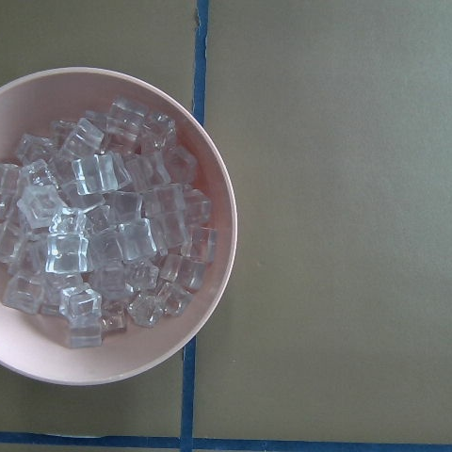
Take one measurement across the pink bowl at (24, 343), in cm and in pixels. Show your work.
Real size ≈ 20.0 cm
Edge pixels: (78, 68), (78, 384)
Apparent size = 384 − 68 = 316 px
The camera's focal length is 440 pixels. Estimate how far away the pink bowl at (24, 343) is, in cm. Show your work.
Distance = focal length × real size / apparent size = 440 × 20.0 / 316 = 27.8 cm
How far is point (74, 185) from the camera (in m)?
0.306
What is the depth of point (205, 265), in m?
0.320
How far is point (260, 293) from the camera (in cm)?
37.4
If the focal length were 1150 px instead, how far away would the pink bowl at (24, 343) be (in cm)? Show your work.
Distance = focal length × real size / apparent size = 1150 × 20.0 / 316 = 72.8 cm
